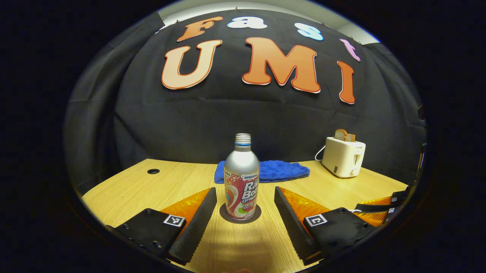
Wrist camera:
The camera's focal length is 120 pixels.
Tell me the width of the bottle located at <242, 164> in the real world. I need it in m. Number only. 0.053
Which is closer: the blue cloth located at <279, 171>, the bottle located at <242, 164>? bottle
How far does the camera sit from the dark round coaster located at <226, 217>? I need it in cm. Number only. 19.4
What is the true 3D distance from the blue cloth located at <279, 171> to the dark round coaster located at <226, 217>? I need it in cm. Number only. 26.1
